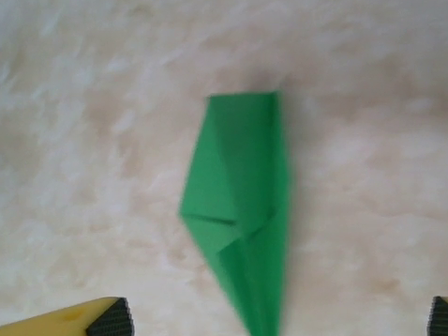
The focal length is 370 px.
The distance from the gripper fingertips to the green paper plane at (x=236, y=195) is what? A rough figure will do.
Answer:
16 centimeters
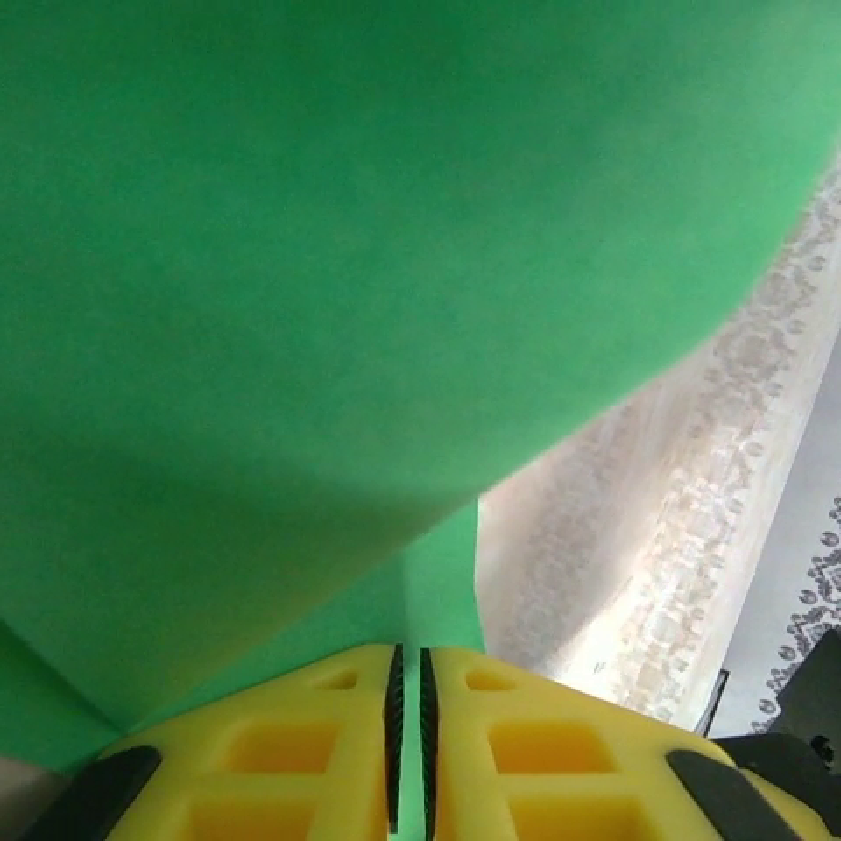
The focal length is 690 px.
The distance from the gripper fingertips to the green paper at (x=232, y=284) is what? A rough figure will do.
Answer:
6 centimeters
